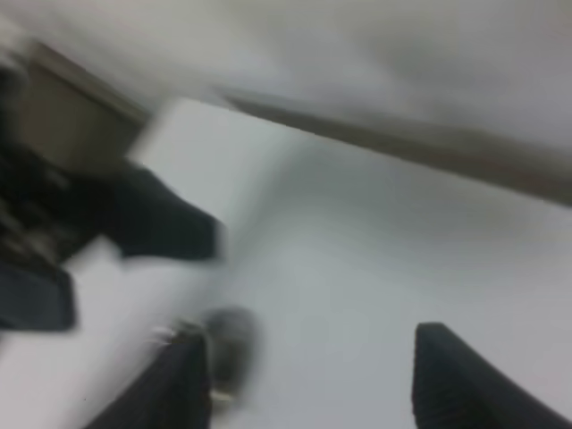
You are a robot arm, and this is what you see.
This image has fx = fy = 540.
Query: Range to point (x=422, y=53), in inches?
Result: 12.2 in
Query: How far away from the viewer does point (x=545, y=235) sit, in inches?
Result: 11.6 in
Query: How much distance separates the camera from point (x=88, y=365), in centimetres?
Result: 55.2 cm
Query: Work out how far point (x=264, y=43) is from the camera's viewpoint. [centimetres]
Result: 42.2 cm
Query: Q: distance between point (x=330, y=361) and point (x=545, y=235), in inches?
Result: 5.9 in
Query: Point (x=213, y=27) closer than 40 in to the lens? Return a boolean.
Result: true
